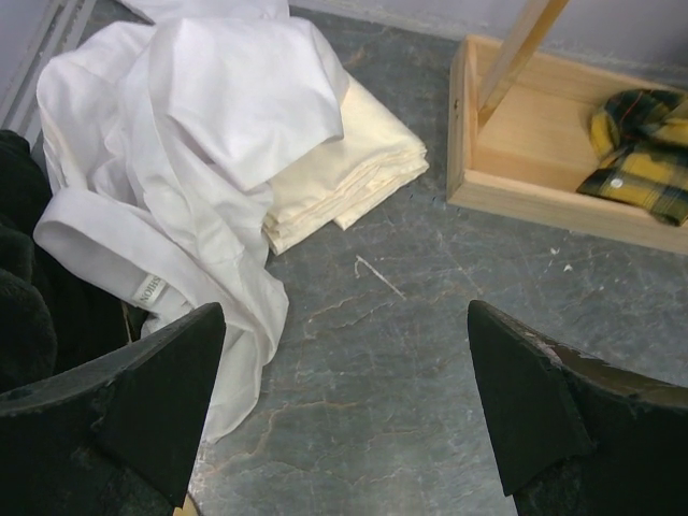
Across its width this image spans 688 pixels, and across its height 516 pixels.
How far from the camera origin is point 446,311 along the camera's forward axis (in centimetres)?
44.4

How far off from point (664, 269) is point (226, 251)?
0.530 meters

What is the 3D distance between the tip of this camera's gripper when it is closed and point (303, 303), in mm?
274

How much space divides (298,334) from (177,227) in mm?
162

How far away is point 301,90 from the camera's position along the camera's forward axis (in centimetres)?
38.7

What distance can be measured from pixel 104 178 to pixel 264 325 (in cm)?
16.8

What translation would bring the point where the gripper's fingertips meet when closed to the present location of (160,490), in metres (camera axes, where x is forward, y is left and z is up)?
(-0.050, 0.043, -0.036)

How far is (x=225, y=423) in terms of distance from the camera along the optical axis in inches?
13.86

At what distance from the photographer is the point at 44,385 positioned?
0.081 metres

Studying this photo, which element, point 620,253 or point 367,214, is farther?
point 620,253

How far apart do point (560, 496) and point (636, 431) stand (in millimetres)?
32

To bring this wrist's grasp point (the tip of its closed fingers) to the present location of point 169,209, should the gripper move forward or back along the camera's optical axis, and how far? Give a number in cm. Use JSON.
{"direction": "forward", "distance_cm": 14.4}

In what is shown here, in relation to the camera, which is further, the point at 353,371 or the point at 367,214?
the point at 367,214

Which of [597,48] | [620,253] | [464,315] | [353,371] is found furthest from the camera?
[597,48]

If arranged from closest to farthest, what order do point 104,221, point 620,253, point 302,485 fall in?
point 104,221 → point 302,485 → point 620,253

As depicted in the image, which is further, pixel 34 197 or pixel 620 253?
pixel 620 253

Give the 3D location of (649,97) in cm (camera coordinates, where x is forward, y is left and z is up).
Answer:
(56.4, -40.7, 21.8)

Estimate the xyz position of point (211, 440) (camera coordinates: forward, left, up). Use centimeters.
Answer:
(35.2, 11.8, -15.5)

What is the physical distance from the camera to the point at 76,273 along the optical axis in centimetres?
28.0

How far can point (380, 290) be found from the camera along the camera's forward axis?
0.439 metres

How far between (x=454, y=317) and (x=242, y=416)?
0.757 ft

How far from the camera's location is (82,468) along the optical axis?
7.0 cm

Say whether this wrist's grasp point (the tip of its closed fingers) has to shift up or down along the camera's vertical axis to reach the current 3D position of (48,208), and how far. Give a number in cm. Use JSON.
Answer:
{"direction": "up", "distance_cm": 5.0}

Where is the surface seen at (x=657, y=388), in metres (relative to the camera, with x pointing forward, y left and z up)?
(0.076, -0.056, -0.024)

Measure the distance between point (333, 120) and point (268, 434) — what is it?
0.950 feet

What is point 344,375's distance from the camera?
399 mm

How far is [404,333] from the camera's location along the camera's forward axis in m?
0.425
